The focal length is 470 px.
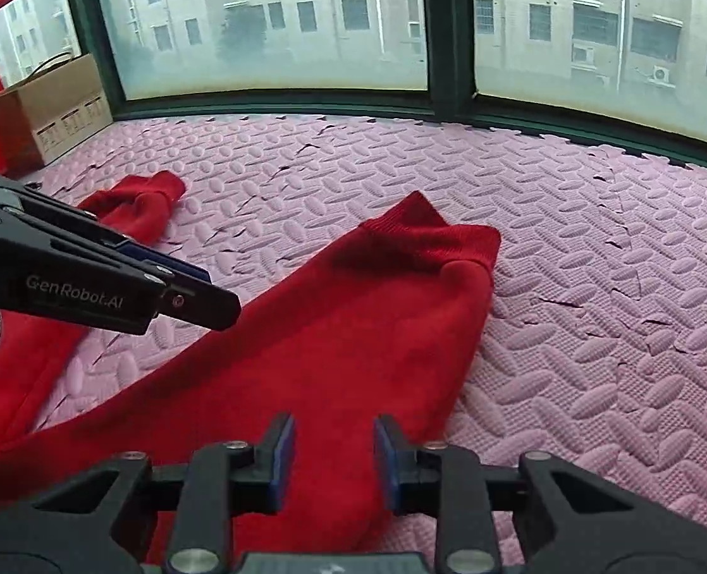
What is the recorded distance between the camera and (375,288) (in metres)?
0.26

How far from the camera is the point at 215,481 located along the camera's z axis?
76 millimetres

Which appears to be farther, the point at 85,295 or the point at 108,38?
the point at 108,38

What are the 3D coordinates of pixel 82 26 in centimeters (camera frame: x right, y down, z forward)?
(-46.3, -46.4, 62.7)

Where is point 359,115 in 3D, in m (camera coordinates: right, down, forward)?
(0.009, -0.211, 0.551)

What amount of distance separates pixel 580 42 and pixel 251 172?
398mm

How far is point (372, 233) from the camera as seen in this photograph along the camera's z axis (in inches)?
10.90

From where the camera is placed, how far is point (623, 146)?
0.44 meters

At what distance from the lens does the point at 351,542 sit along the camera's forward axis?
0.15m

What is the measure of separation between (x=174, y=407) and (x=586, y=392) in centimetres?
20.2

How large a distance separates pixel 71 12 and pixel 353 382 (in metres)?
0.83

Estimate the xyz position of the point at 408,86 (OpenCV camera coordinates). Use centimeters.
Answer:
(7.3, -25.8, 56.5)

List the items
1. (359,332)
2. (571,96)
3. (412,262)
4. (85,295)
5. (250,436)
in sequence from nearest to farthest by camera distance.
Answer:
(85,295), (250,436), (359,332), (412,262), (571,96)

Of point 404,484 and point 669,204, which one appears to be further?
point 669,204

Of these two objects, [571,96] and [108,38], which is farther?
[108,38]

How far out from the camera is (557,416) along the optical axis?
0.20m

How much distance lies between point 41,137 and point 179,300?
0.65 meters

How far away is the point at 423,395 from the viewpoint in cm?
19.7

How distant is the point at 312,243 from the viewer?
33.0 centimetres

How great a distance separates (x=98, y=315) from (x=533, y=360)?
0.659 feet

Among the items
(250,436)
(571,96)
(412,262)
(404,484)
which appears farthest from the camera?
(571,96)

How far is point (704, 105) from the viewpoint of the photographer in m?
0.41

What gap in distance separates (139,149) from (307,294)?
1.388ft
